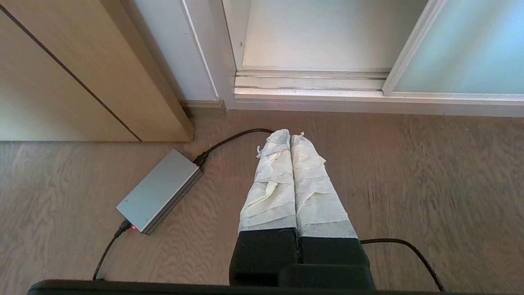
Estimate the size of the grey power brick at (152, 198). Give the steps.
Actual span ≈ 21.1 cm
Opposite edges: (130, 223), (189, 159)
Apparent span = sqrt((189 - 130)^2 + (223 - 159)^2) = 87 px
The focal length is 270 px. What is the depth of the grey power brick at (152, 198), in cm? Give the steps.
Depth = focal length * actual span / apparent span = 270 * 21.1 / 87 = 65.5 cm
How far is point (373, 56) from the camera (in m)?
0.826
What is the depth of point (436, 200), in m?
0.706
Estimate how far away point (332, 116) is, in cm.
82.9
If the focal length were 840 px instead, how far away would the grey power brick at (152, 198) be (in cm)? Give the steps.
Depth = focal length * actual span / apparent span = 840 * 21.1 / 87 = 203.7 cm
